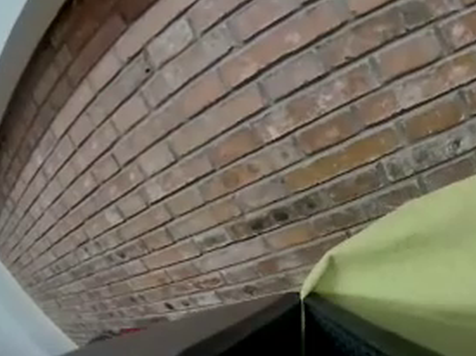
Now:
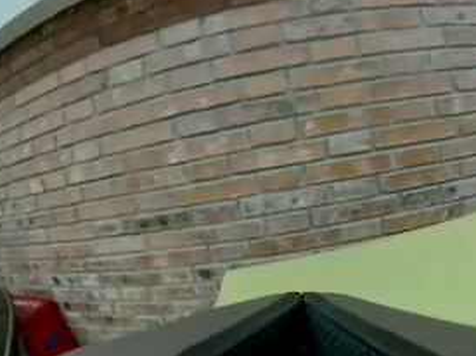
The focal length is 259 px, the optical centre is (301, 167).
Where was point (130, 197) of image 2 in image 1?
[230, 198]
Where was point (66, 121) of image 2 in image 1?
[119, 132]
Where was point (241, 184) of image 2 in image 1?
[379, 139]
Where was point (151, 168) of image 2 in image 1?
[247, 153]
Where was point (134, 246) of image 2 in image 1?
[250, 252]
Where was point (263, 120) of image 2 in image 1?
[390, 39]
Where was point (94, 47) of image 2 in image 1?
[119, 29]
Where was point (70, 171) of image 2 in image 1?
[145, 189]
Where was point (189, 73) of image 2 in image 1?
[260, 8]
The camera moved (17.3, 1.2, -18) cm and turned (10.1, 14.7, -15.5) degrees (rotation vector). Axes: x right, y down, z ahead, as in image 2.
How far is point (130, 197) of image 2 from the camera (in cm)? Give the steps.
In image 1: (230, 198)
Lens distortion: too large to triangulate
Estimated depth: about 66.3 cm
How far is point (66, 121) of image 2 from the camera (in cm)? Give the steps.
In image 1: (119, 132)
Lens distortion: too large to triangulate
Estimated depth: about 61.5 cm
